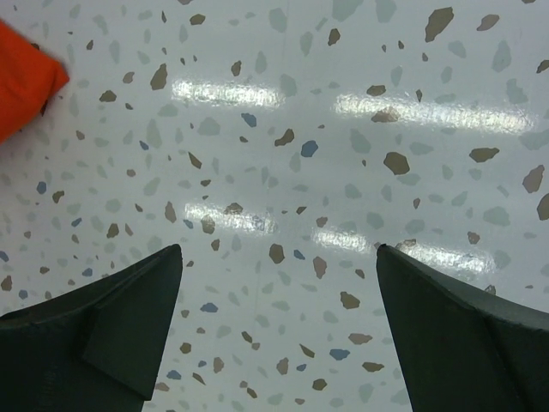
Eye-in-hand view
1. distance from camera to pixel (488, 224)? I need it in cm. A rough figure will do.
26 cm
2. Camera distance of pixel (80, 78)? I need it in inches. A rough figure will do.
13 in
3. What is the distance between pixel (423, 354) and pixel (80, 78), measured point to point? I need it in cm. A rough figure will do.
36 cm
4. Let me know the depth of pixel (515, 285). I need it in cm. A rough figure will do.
27 cm
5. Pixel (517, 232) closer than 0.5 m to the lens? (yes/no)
Yes
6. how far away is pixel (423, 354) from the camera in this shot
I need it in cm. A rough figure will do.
10 cm
